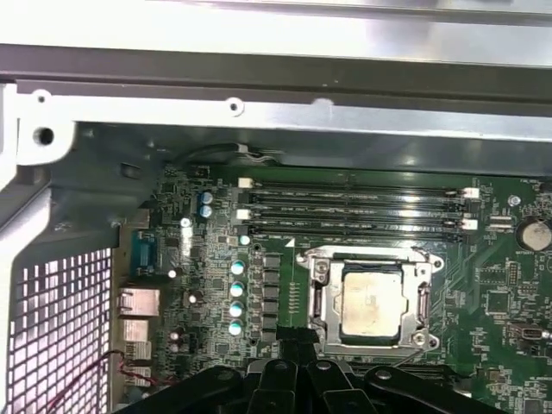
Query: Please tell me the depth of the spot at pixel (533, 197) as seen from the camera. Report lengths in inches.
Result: approx. 9.5 in
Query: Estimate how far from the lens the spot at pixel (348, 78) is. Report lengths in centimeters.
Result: approx. 8.8 cm
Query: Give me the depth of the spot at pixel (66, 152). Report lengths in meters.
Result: approx. 0.090 m
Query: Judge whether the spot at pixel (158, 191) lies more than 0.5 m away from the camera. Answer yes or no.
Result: no
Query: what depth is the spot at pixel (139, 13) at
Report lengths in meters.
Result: approx. 0.247 m
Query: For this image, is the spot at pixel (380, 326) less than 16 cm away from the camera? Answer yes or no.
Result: no
